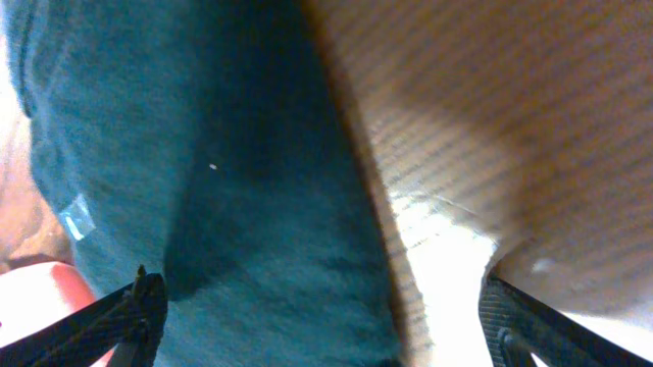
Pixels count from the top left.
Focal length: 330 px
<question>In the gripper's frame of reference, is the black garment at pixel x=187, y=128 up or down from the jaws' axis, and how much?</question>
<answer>Up 4.1 cm</answer>
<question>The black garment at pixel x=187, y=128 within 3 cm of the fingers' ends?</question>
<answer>No</answer>
